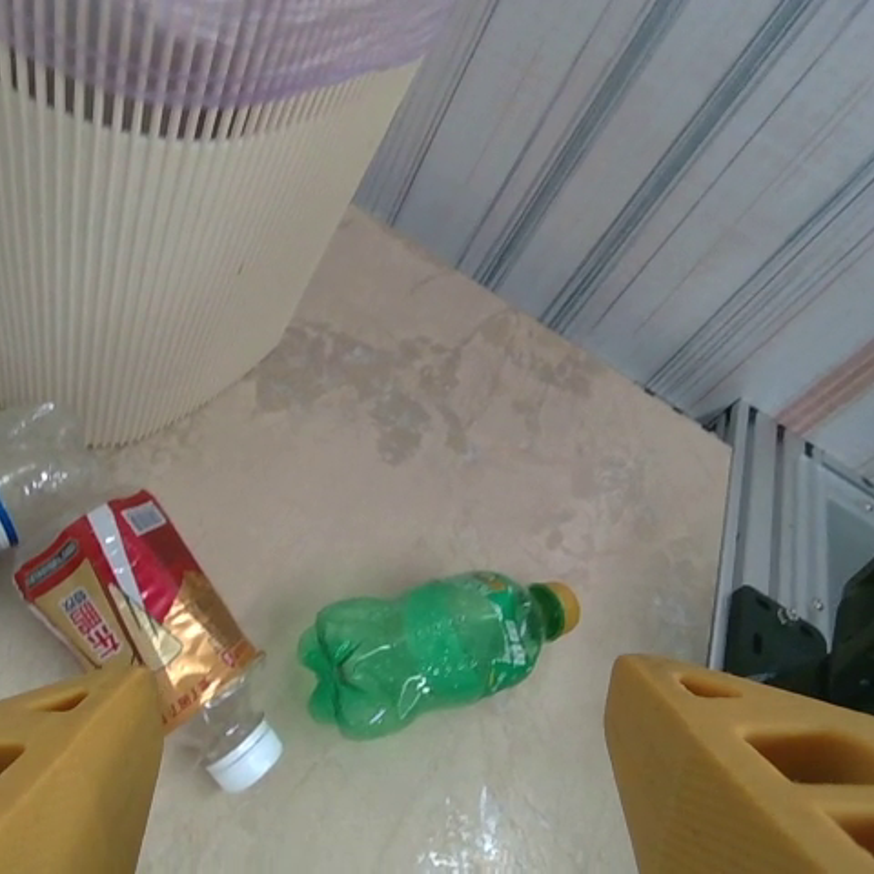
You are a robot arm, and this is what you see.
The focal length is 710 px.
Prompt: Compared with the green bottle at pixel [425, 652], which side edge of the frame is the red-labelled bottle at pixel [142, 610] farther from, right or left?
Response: Right

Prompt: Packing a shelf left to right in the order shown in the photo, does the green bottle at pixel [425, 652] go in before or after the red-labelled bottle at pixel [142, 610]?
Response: After

